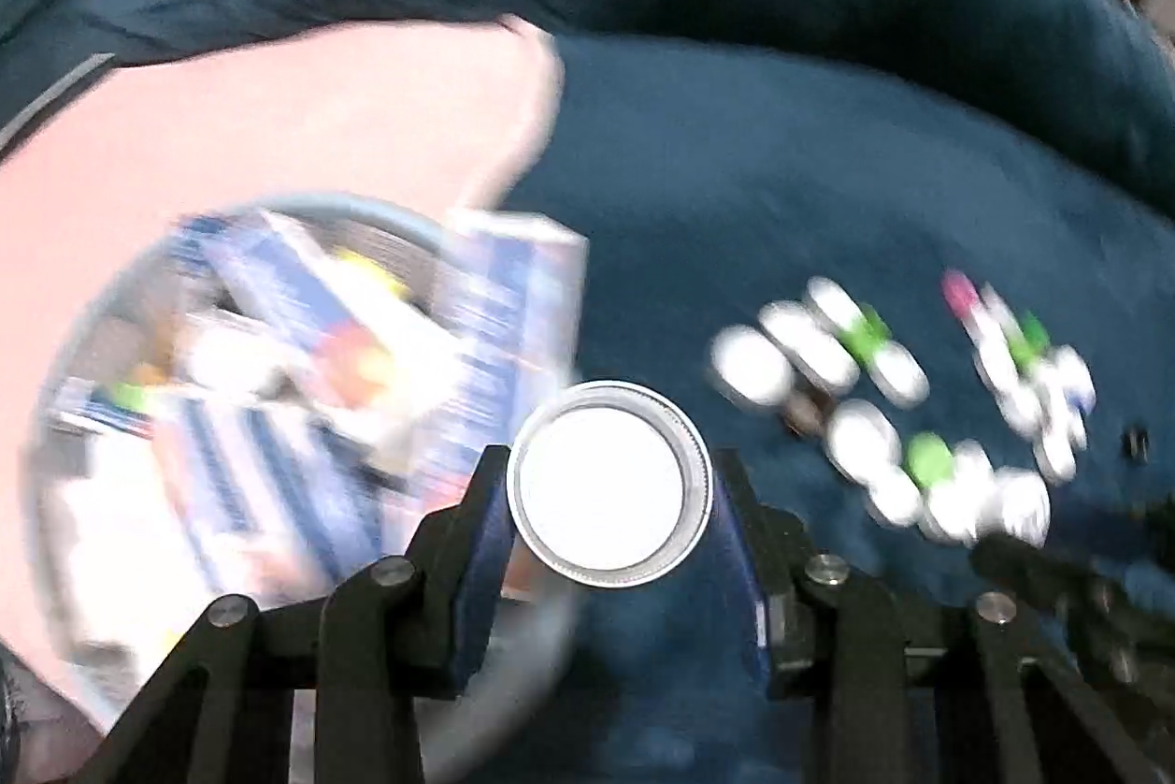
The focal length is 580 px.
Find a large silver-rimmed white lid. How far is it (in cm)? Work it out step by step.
Position in the image: (609, 488)
Edge pixels: (537, 412), (685, 560)
Size in the image = √((685 - 537)² + (560 - 412)²) = 209 px
Real size ≈ 4.3 cm
Depth = focal length × real size / size in the image = 580 × 4.3 / 209 = 11.9 cm
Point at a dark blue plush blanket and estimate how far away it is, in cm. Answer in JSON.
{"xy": [854, 181], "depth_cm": 45.9}
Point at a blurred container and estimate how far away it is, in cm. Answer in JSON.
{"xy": [310, 369], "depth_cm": 18.7}
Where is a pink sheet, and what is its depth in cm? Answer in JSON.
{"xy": [265, 115], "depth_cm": 38.5}
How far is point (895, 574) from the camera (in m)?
0.269
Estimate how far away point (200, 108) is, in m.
0.379
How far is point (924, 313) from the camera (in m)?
0.380
